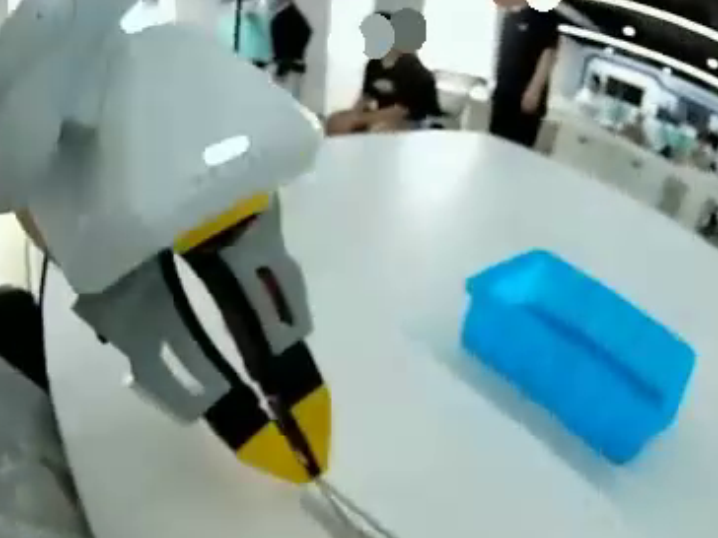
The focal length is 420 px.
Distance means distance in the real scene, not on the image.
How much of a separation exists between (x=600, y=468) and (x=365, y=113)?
2246 mm

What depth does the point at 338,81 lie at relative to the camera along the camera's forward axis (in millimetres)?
3867

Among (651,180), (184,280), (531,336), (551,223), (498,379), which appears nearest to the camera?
(531,336)

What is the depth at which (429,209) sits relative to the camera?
1.774 ft

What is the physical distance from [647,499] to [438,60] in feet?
16.603

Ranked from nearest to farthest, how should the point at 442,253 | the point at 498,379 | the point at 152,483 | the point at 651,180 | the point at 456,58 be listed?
1. the point at 152,483
2. the point at 498,379
3. the point at 442,253
4. the point at 651,180
5. the point at 456,58

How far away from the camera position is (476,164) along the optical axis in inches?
31.50

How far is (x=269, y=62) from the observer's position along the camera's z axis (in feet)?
5.440

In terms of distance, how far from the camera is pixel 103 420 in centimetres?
21.5

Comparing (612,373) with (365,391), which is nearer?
(365,391)

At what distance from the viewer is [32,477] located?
6.83 inches

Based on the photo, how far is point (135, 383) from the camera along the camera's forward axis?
128 mm

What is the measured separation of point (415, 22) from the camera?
341.1 cm

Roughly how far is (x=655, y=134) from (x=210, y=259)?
5.445 meters

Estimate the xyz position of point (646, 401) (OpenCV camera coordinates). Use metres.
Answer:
(0.231, 0.089, 0.264)

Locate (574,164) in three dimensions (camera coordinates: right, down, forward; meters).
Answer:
(1.367, -0.742, 2.391)

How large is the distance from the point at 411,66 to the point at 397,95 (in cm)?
20.1

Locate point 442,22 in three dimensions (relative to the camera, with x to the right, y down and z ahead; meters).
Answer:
(0.973, -2.942, 4.204)

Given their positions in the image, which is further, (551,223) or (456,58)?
(456,58)

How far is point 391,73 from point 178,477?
2306mm

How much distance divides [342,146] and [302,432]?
71.6 centimetres

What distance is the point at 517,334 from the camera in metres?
0.262

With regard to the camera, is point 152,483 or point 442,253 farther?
point 442,253
